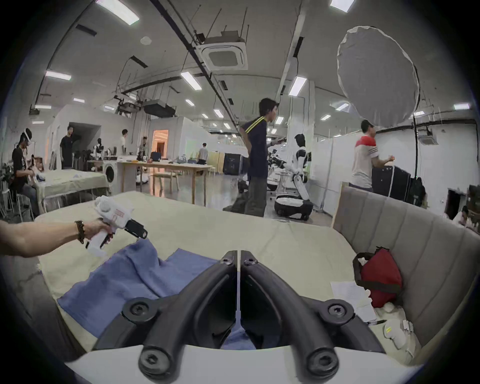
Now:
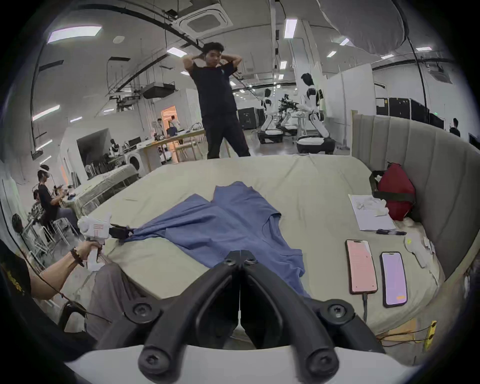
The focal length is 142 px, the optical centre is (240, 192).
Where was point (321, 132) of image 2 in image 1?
[301, 193]
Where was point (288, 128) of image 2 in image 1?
[269, 183]
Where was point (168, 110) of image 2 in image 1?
[161, 132]
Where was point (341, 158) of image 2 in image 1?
[322, 231]
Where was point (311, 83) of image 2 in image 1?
[303, 145]
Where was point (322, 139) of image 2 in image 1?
[301, 201]
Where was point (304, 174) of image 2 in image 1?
[283, 250]
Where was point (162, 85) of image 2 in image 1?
[164, 106]
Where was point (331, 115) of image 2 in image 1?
[314, 177]
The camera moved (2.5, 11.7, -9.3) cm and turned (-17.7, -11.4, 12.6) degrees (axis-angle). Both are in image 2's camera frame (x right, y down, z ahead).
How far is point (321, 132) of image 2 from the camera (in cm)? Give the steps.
Same point in image 1: (301, 193)
Lens distortion: too large to triangulate
Depth ≈ 214.0 cm
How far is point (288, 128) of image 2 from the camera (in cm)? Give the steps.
Same point in image 1: (269, 183)
Lens distortion: too large to triangulate
Depth ≈ 430.5 cm
